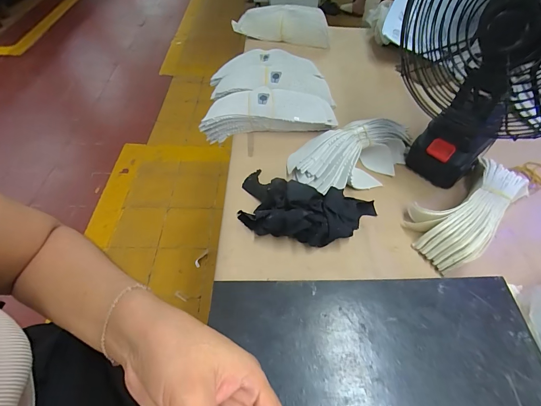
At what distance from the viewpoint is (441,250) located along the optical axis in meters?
0.34

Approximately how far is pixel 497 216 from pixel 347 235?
0.546 feet

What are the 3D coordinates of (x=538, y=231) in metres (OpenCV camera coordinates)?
(0.341, 0.036, 0.384)

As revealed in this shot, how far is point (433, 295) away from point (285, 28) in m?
0.61

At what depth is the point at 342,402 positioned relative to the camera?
0.825 ft

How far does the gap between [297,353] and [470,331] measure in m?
0.17

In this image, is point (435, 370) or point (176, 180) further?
point (176, 180)

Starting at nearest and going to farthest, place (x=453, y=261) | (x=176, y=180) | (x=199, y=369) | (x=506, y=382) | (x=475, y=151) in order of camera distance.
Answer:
(x=199, y=369)
(x=506, y=382)
(x=453, y=261)
(x=475, y=151)
(x=176, y=180)

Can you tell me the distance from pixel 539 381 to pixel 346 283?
0.18 metres

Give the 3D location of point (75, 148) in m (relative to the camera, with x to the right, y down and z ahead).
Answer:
(-0.983, -0.274, 1.530)

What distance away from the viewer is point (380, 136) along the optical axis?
0.43 meters

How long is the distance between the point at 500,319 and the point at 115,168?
149.2 centimetres

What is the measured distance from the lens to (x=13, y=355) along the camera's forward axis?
227 millimetres

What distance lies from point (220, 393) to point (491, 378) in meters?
0.24

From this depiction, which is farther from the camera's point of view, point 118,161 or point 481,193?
point 118,161

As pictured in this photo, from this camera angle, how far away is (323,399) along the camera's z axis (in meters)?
0.25

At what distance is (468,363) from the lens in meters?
0.27

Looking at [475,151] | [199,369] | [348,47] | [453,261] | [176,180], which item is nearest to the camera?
[199,369]

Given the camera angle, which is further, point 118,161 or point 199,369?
point 118,161

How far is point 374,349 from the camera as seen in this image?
0.28 metres

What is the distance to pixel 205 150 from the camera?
4.821 feet

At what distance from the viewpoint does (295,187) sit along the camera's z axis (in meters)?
0.37

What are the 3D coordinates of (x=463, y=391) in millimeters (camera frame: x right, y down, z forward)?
(165, 160, 259)
